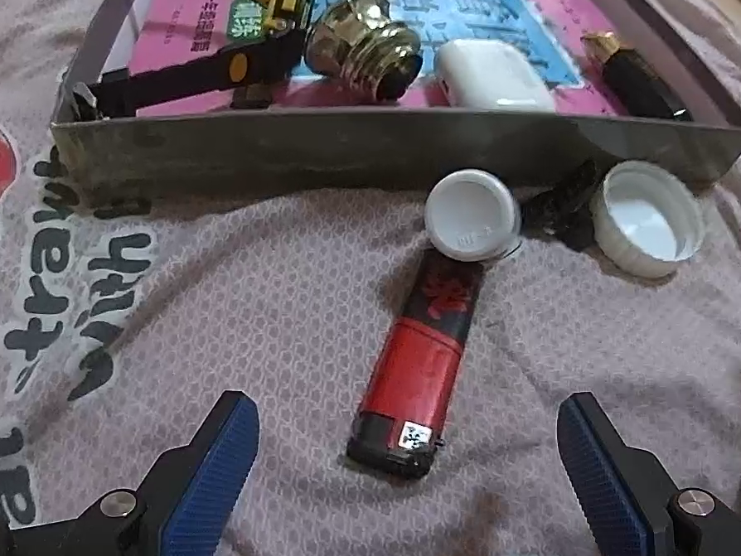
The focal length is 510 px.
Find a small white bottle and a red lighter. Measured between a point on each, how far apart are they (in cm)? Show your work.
Small white bottle: pixel (472, 219), depth ~ 15.0 cm
Red lighter: pixel (426, 360), depth ~ 14.9 cm
Gap across the image ~ 4.3 cm
Depth gap = 15.0 - 14.9 = 0.1 cm
Straight-line distance = sqrt(gap across the image**2 + depth gap**2) = sqrt(4.3**2 + 0.1**2) = 4.3 cm
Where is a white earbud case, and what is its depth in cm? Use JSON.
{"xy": [492, 74], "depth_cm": 19.7}
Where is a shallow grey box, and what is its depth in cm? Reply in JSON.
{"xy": [405, 149], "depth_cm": 17.6}
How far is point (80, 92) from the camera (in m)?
0.142
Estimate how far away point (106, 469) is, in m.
0.116
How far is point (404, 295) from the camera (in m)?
0.170
